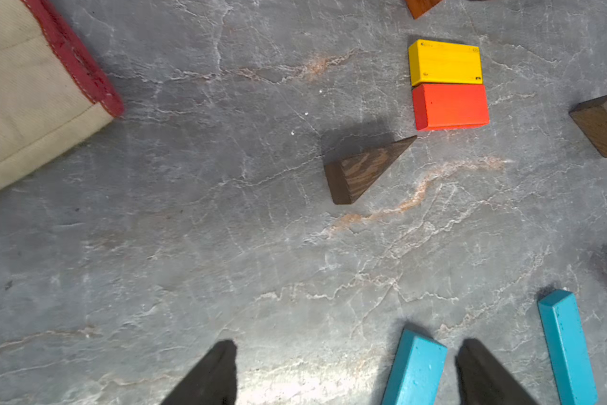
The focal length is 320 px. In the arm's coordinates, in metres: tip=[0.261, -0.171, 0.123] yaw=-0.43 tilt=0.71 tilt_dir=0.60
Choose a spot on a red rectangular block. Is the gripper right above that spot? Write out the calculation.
Red rectangular block: at (449, 105)
Spot straight below the gripper: (268, 287)
Gap right in the image ~ 0.127 m
Gap up in the image ~ 0.117 m
Image right, in the arm's axes = (cos(yaw), sin(yaw)) = (cos(-0.43), sin(-0.43)) = (0.909, -0.417)
Image up, in the arm's axes = (-sin(yaw), cos(yaw)) = (0.417, 0.909)
Move = gap right * image right + gap up * image up = 0.127 * (0.909, -0.417) + 0.117 * (0.417, 0.909) = (0.164, 0.053) m
New position = tip + move = (0.261, -0.171) + (0.164, 0.053) = (0.425, -0.118) m
Distance to move = sqrt(0.164**2 + 0.053**2) = 0.172 m
Lined up (within 0.02 m)? 0.172 >= 0.02, so no
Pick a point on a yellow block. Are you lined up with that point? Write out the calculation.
Yellow block: at (440, 62)
Spot straight below the gripper: (268, 287)
Gap right in the image ~ 0.120 m
Gap up in the image ~ 0.146 m
Image right, in the arm's axes = (cos(yaw), sin(yaw)) = (cos(-0.43), sin(-0.43)) = (0.909, -0.417)
Image up, in the arm's axes = (-sin(yaw), cos(yaw)) = (0.417, 0.909)
Move = gap right * image right + gap up * image up = 0.120 * (0.909, -0.417) + 0.146 * (0.417, 0.909) = (0.170, 0.083) m
New position = tip + move = (0.261, -0.171) + (0.170, 0.083) = (0.431, -0.088) m
Distance to move = sqrt(0.170**2 + 0.083**2) = 0.189 m
Lined up (within 0.02 m)? 0.189 >= 0.02, so no
